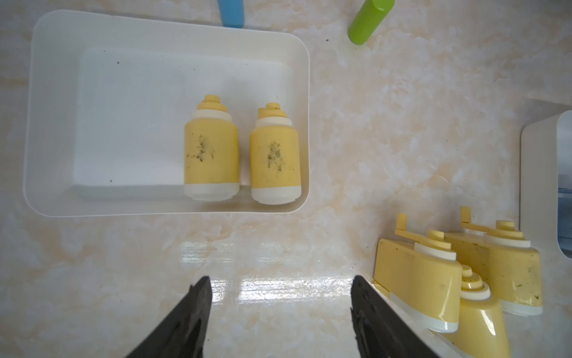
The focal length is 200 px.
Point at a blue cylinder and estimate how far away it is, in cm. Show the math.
Position in the image: (231, 16)
Endpoints: (220, 14), (244, 14)
Size in pixels = 244 − 220 = 24 px
Physical size ≈ 2.8 cm
Depth = focal length × physical size ÷ size in pixels = 200 × 2.8 ÷ 24 = 23.3 cm
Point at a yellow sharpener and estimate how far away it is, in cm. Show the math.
Position in the image: (418, 270)
Endpoints: (405, 311), (443, 232)
Size in pixels = √((443 − 405)² + (311 − 232)²) = 88 px
Physical size ≈ 8.4 cm
Depth = focal length × physical size ÷ size in pixels = 200 × 8.4 ÷ 88 = 19.1 cm
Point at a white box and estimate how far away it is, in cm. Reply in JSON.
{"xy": [124, 75], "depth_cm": 23.5}
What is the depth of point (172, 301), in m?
0.233
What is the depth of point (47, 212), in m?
0.186
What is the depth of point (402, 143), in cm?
28.0
